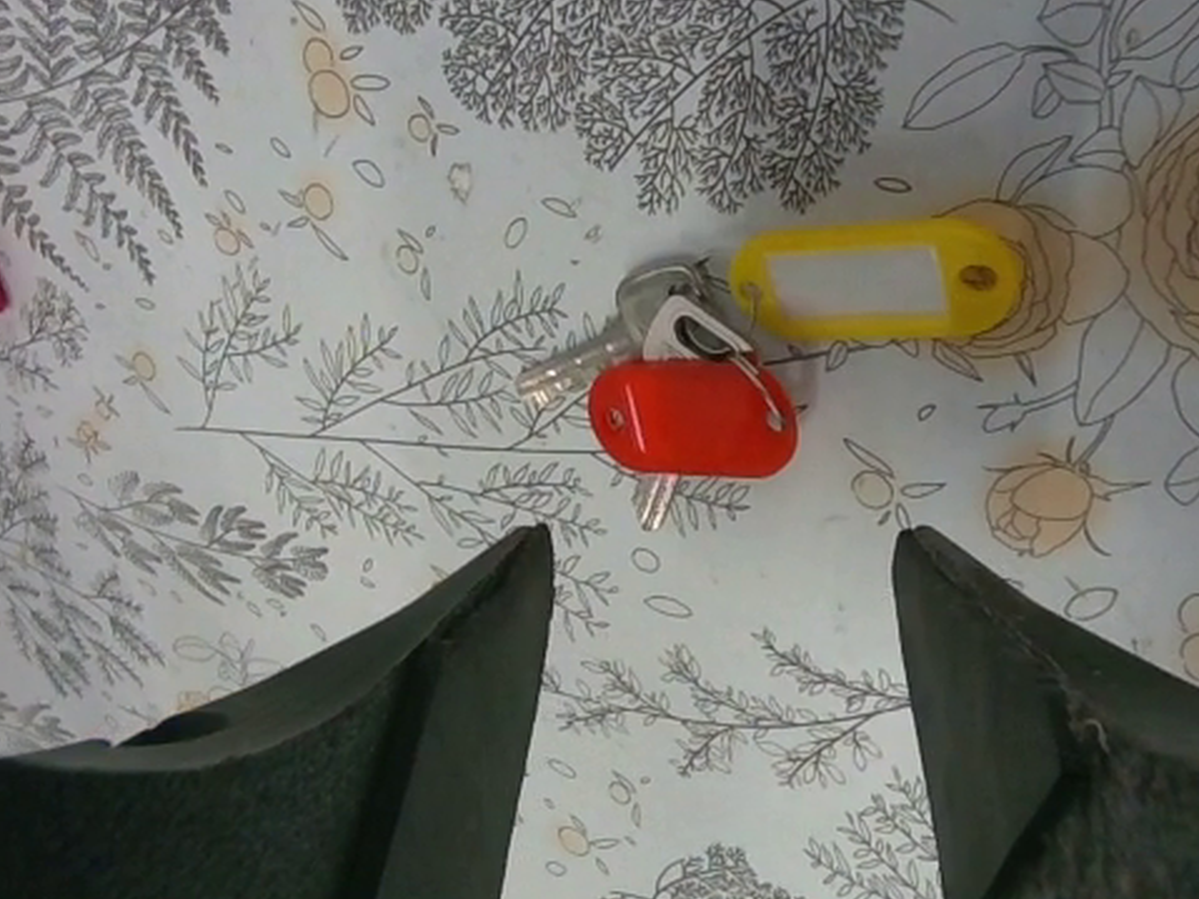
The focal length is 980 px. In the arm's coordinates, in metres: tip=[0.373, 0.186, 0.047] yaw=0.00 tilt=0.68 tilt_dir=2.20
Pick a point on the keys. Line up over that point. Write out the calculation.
Keys: at (672, 374)
Going straight down, the gripper lands at: (819, 457)
Error right in the picture ≈ -0.025 m
Error up in the picture ≈ 0.016 m
Picture right, in the arm's axes = (cos(yaw), sin(yaw)) = (cos(0.00), sin(0.00)) = (1.000, 0.000)
Picture up, in the arm's axes = (-sin(yaw), cos(yaw)) = (0.000, 1.000)
Move = error right · picture right + error up · picture up = -0.025 · (1.000, 0.000) + 0.016 · (0.000, 1.000) = (-0.025, 0.016) m
New position = tip + move = (0.373, 0.186) + (-0.025, 0.016) = (0.348, 0.202) m
Length of the move = √((-0.025)² + 0.016²) = 0.030 m
Lined up already (within 0.02 m)? 0.030 ≥ 0.02, so no
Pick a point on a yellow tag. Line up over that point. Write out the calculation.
Yellow tag: at (877, 279)
Going straight down, the gripper lands at: (819, 457)
Error right in the picture ≈ 0.013 m
Error up in the picture ≈ 0.036 m
Picture right, in the arm's axes = (cos(yaw), sin(yaw)) = (cos(0.00), sin(0.00)) = (1.000, 0.000)
Picture up, in the arm's axes = (-sin(yaw), cos(yaw)) = (0.000, 1.000)
Move = error right · picture right + error up · picture up = 0.013 · (1.000, 0.000) + 0.036 · (0.000, 1.000) = (0.013, 0.036) m
New position = tip + move = (0.373, 0.186) + (0.013, 0.036) = (0.386, 0.222) m
Length of the move = √(0.013² + 0.036²) = 0.038 m
Lined up already (within 0.02 m)? 0.038 ≥ 0.02, so no
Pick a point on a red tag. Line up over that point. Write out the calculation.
Red tag: at (694, 416)
Going straight down, the gripper lands at: (819, 457)
Error right in the picture ≈ -0.020 m
Error up in the picture ≈ 0.009 m
Picture right, in the arm's axes = (cos(yaw), sin(yaw)) = (cos(0.00), sin(0.00)) = (1.000, 0.000)
Picture up, in the arm's axes = (-sin(yaw), cos(yaw)) = (0.000, 1.000)
Move = error right · picture right + error up · picture up = -0.020 · (1.000, 0.000) + 0.009 · (0.000, 1.000) = (-0.020, 0.009) m
New position = tip + move = (0.373, 0.186) + (-0.020, 0.009) = (0.353, 0.195) m
Length of the move = √((-0.020)² + 0.009²) = 0.022 m
Lined up already (within 0.02 m)? 0.022 ≥ 0.02, so no
